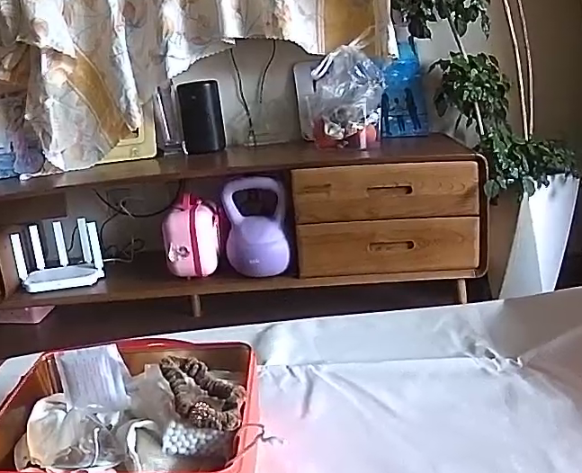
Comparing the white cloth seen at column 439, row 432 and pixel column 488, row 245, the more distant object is pixel column 488, row 245.
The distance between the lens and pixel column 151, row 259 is 1.99 m.
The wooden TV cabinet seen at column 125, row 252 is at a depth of 2.05 m.
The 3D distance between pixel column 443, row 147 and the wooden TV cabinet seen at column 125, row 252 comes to 1.01 m.
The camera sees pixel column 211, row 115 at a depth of 1.90 m.
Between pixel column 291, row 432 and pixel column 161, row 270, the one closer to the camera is pixel column 291, row 432.
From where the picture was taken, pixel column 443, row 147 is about 1.78 m away.
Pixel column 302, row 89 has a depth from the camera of 1.96 m.
